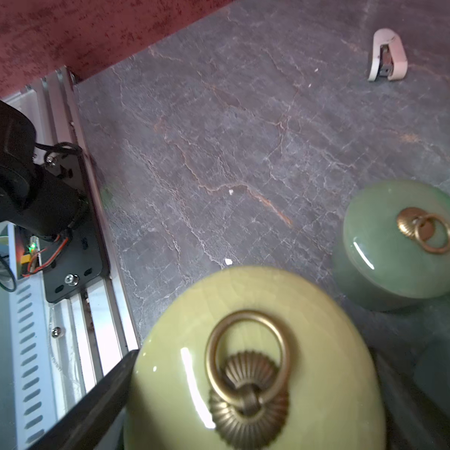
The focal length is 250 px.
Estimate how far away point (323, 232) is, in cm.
27.0
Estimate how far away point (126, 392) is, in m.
0.077
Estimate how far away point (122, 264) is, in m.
0.295
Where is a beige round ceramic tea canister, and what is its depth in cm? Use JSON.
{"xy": [253, 372], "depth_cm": 6.9}
